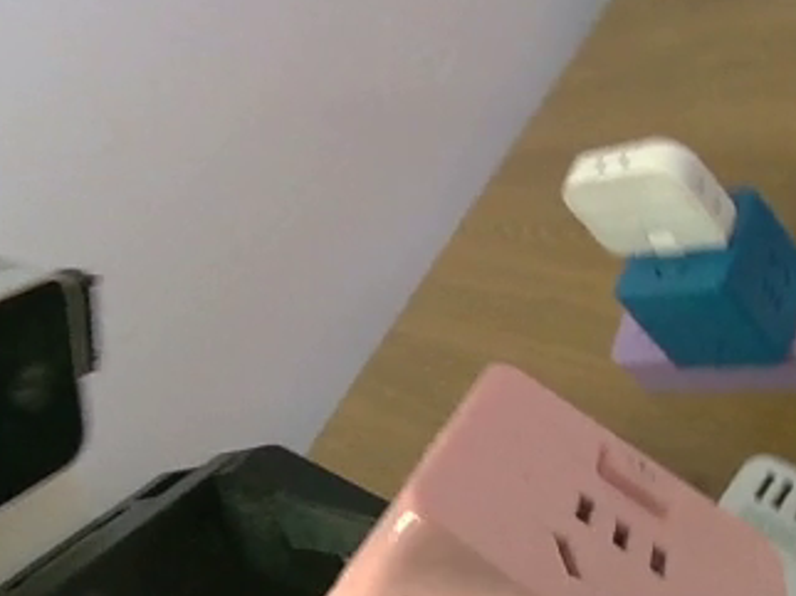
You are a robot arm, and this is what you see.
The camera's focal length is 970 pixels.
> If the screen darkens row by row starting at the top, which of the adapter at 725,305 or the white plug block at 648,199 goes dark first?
the white plug block
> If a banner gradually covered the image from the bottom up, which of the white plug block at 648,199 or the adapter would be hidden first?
the adapter
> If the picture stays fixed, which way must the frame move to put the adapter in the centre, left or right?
right
